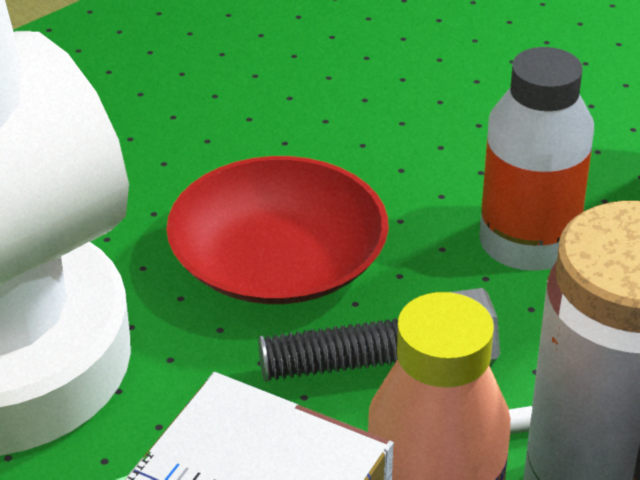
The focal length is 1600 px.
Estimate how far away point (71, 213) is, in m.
0.61
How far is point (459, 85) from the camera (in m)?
0.84
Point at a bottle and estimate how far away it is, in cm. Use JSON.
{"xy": [443, 394], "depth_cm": 50.5}
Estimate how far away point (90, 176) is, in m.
0.61
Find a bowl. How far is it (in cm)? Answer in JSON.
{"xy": [277, 229], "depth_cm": 74.9}
